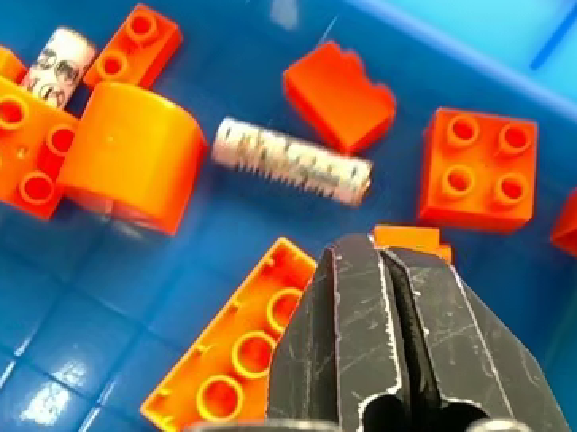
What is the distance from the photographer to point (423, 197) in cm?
18.6

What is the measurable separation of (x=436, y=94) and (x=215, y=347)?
104 mm

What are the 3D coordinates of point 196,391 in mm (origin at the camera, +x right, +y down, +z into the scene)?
(-25, 48, 172)

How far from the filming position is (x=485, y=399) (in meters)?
0.062

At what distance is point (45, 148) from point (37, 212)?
18mm

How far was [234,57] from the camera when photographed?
203 mm

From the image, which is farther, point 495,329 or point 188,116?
point 188,116

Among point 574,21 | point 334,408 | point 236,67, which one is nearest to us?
point 334,408

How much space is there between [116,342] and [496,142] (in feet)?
0.412

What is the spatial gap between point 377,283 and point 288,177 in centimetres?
11.2

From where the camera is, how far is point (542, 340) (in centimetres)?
18.3

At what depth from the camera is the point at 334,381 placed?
0.065m

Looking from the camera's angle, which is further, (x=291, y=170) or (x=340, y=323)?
(x=291, y=170)

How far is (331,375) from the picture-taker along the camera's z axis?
0.066 meters

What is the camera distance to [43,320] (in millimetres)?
189

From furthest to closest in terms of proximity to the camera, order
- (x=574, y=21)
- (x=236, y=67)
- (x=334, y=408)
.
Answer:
(x=236, y=67) > (x=574, y=21) > (x=334, y=408)

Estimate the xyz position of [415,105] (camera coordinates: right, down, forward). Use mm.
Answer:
(41, -35, 200)

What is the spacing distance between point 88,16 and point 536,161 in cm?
15.0

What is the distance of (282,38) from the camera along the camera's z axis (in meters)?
0.204

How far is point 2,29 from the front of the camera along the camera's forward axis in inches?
8.12

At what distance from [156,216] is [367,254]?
0.105m

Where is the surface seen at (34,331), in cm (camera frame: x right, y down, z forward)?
(-7.4, 3.4, 18.8)

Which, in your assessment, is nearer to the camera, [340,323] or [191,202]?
[340,323]
